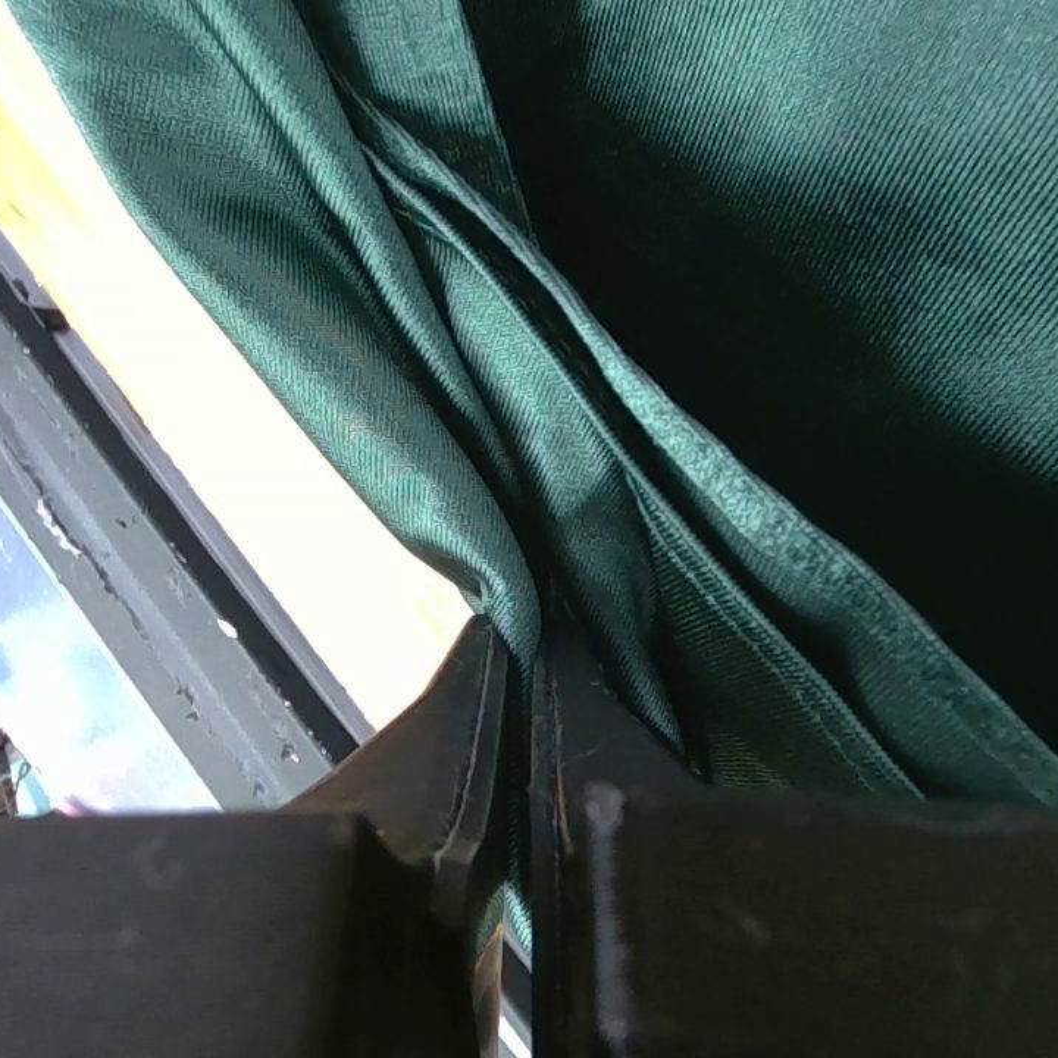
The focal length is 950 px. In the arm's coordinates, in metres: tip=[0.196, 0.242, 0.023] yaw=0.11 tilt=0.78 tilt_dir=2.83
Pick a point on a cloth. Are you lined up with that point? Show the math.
Cloth: pixel (879, 332)
Where the gripper would land if lowered straight down: (567, 596)
Gap right in the picture ≈ 0.044 m
Gap up in the picture ≈ 0.058 m
Picture right, in the arm's axes = (cos(yaw), sin(yaw)) = (cos(0.11), sin(0.11)) = (0.994, 0.110)
Picture up, in the arm's axes = (-sin(yaw), cos(yaw)) = (-0.110, 0.994)
Move = gap right × picture right + gap up × picture up = 0.044 × (0.994, 0.110) + 0.058 × (-0.110, 0.994) = (0.037, 0.062) m
New position = tip + move = (0.196, 0.242) + (0.037, 0.062) = (0.233, 0.304) m
Distance to move = √(0.037² + 0.062²) = 0.072 m
Lined up (within 0.02 m)? 0.072 ≥ 0.02, so no
